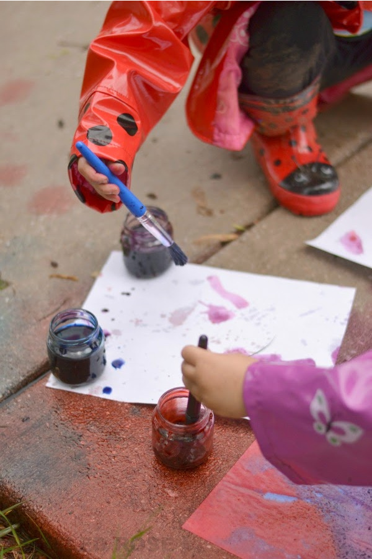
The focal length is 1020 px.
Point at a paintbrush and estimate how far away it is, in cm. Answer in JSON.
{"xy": [135, 206], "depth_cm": 99.7}
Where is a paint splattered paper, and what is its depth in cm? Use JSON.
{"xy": [211, 313], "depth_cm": 108.6}
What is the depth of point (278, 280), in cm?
112.7
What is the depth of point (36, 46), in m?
1.678
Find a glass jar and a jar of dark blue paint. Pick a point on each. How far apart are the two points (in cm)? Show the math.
Glass jar: at (180, 433), depth ≈ 91.1 cm
Jar of dark blue paint: at (75, 347), depth ≈ 98.2 cm
Offset in the image plane ≈ 12.5 cm
Depth offset = 98.2 - 91.1 = 7.1 cm
Distance = sqrt(offset in the image plane^2 + depth offset^2) = sqrt(12.5^2 + 7.1^2) = 14.4 cm
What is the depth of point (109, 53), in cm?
106.0
